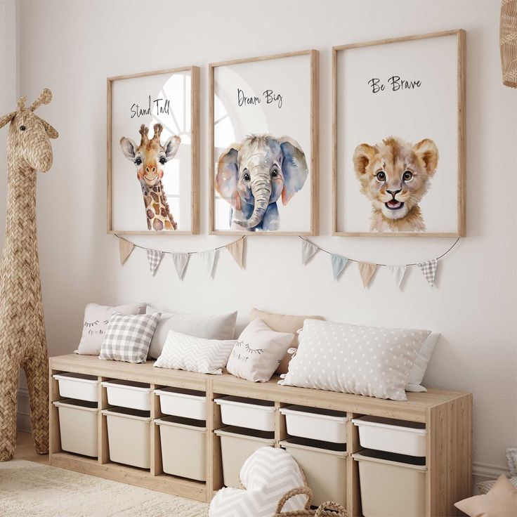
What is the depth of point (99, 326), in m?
3.723
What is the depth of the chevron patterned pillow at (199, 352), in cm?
326.0
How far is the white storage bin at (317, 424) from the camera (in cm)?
285.5
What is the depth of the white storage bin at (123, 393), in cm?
338.3
